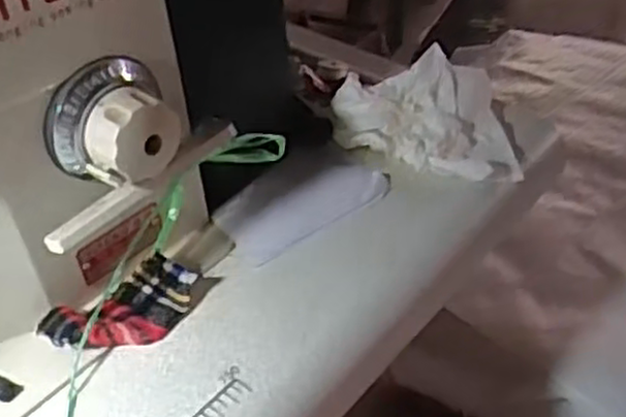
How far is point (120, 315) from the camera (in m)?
0.405
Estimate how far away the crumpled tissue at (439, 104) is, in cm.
52.2
